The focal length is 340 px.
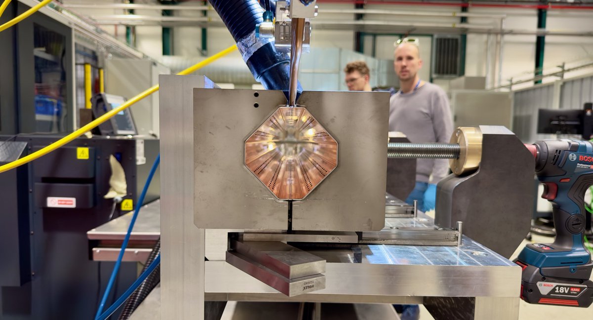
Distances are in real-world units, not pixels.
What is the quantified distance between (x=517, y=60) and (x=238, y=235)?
650 cm

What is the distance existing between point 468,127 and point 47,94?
202cm

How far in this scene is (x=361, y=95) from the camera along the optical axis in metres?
0.44

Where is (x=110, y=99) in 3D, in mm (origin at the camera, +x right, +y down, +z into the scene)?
(-875, -285, 1611)

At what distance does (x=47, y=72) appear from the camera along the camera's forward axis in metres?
1.82

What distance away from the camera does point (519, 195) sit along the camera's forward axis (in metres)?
0.70

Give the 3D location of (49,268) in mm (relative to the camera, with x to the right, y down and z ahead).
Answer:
(-1013, 444, 1403)

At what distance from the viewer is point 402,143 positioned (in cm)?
71

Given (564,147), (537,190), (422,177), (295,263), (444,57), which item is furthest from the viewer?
(444,57)

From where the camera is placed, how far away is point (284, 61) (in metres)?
0.56

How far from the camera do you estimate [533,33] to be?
5.30m

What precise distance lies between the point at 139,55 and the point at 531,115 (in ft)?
16.8

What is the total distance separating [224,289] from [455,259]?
0.35 m

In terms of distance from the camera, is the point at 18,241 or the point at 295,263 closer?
the point at 295,263

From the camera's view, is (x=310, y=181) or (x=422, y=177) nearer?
(x=310, y=181)

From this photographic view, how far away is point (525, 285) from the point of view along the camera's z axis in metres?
0.67

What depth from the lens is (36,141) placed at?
1.33 meters

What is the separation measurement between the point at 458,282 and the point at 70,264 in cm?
151

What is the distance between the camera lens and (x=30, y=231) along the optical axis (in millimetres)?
1356

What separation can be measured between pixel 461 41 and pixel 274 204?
603 cm

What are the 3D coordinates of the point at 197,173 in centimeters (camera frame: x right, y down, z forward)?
(-13, 2, 45)

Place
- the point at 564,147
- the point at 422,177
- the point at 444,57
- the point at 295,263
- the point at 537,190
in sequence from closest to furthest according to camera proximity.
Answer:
the point at 295,263 → the point at 564,147 → the point at 422,177 → the point at 537,190 → the point at 444,57

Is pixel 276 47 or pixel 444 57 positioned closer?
pixel 276 47
